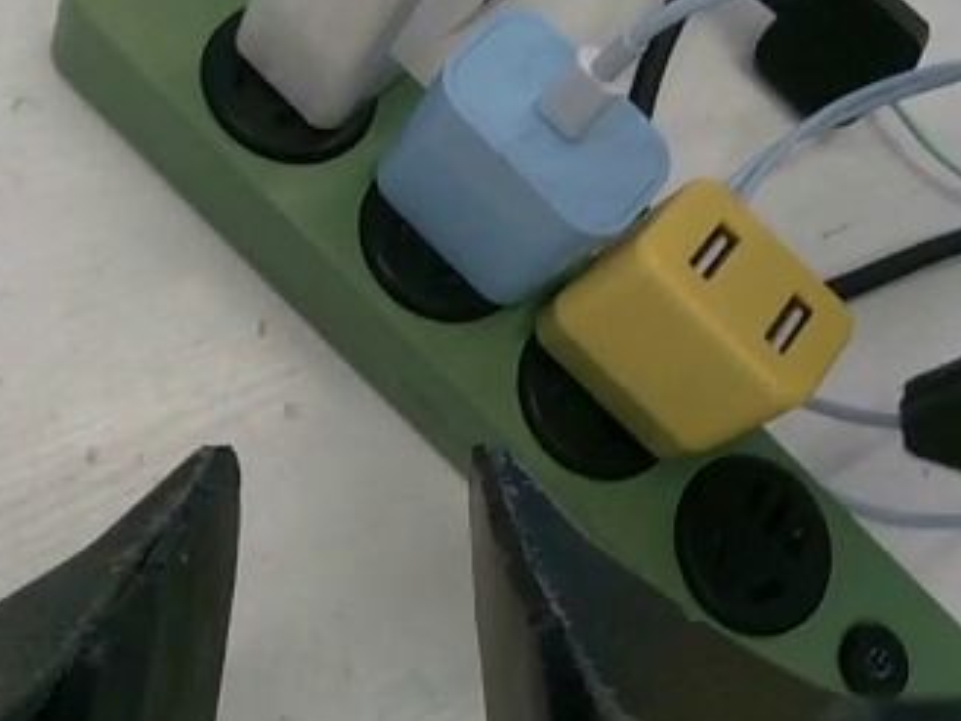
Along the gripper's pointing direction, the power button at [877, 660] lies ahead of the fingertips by 0.6 inches.
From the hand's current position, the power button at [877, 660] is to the right.
